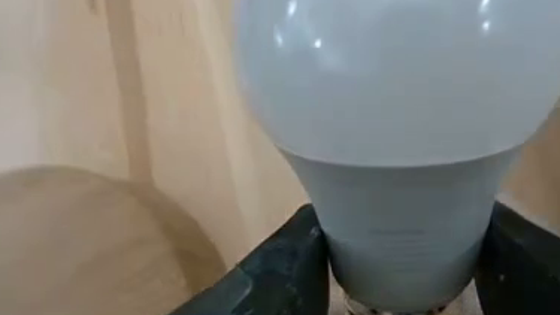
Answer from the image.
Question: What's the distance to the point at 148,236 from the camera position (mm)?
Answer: 189 mm.

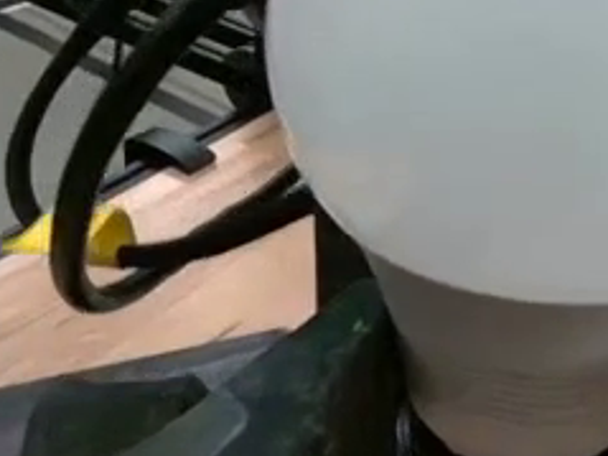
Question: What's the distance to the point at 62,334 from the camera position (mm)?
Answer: 425 mm.

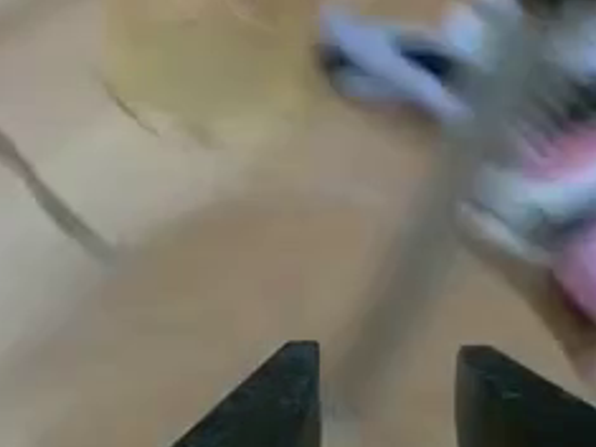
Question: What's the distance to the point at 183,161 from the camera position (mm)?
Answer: 296 mm.

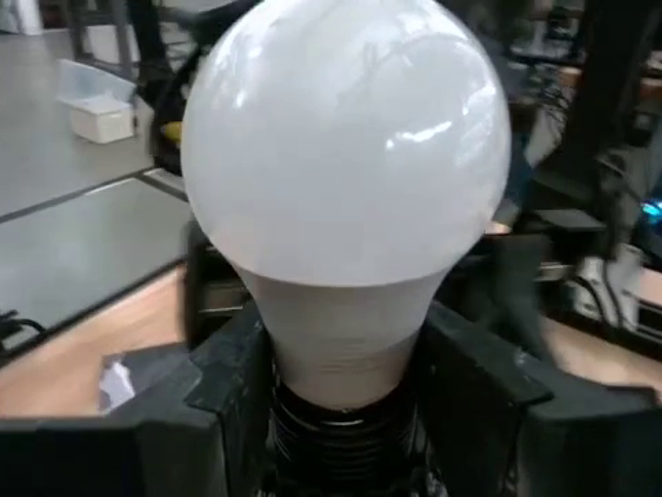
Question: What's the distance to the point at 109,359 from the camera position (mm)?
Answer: 378 mm.

